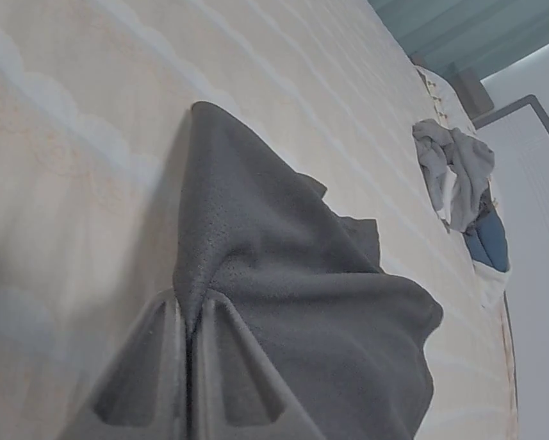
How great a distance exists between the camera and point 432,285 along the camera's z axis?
0.465 metres

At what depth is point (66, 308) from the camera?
0.100 meters

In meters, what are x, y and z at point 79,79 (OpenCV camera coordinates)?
(-0.083, -0.058, 0.118)

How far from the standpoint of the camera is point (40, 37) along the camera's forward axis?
10.4cm

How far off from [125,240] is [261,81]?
6.77 inches

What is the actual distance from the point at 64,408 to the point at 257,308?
8.6 centimetres

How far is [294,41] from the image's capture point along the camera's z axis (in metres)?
0.323

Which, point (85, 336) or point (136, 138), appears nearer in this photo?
point (85, 336)

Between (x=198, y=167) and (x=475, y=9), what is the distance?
6.208ft

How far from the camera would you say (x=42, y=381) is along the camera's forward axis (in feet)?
0.291

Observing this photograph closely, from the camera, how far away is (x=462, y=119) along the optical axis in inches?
47.18

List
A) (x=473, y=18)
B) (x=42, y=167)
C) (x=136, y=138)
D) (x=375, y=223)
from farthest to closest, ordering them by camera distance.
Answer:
(x=473, y=18) → (x=375, y=223) → (x=136, y=138) → (x=42, y=167)

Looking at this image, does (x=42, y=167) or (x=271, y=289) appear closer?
(x=42, y=167)

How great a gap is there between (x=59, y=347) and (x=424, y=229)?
1.639 feet

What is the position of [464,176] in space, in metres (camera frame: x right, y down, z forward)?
(0.374, -0.067, 0.636)

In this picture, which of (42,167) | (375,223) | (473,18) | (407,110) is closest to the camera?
(42,167)

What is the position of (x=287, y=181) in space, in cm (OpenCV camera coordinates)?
(0.7, -2.0, 17.6)

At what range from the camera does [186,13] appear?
18.9 cm

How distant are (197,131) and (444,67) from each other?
196.8cm

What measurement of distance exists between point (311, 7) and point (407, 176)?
29.2 cm

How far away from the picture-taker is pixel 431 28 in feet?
4.906

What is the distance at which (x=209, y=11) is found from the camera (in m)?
0.212

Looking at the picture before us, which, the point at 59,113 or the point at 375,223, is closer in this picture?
the point at 59,113
